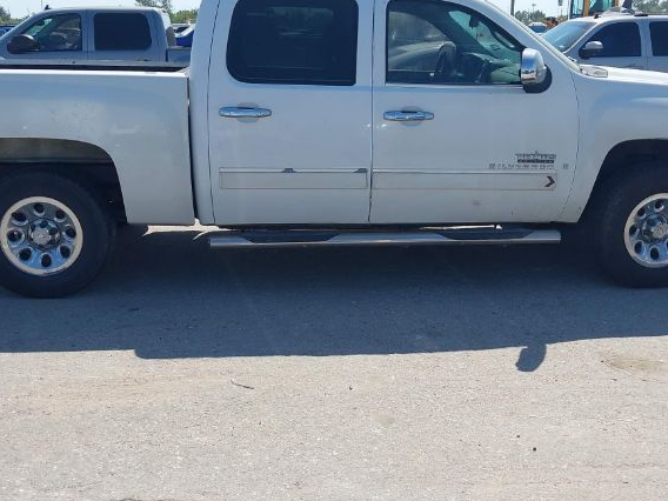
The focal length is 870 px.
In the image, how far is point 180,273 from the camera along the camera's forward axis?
6.53 metres

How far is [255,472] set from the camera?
3.75 meters

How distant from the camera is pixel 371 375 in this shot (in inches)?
186

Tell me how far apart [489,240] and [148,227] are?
333cm

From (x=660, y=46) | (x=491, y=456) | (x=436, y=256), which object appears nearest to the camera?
(x=491, y=456)

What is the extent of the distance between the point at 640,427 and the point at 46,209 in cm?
392

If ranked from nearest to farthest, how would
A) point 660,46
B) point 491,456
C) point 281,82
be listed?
point 491,456, point 281,82, point 660,46

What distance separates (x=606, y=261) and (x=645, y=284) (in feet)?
1.08

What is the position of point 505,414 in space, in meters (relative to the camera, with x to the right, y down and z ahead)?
(0.83, 0.80, 4.30)

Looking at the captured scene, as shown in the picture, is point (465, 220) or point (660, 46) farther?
point (660, 46)

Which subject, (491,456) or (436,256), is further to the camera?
(436,256)

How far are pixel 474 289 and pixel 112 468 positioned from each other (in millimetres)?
3166

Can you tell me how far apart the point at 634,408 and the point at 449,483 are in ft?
4.06

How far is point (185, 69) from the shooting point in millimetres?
6275

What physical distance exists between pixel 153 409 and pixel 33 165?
2.35m

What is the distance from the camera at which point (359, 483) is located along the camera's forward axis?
367 cm

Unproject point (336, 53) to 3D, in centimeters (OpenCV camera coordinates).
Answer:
(2, -131, 576)

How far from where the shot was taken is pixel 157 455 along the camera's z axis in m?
3.88

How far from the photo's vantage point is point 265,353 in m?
5.03

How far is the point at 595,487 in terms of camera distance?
12.0 feet

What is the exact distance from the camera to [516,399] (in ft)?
14.7

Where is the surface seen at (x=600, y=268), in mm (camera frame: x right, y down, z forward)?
(1898, 129, 6261)

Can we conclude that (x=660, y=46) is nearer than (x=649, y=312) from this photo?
No
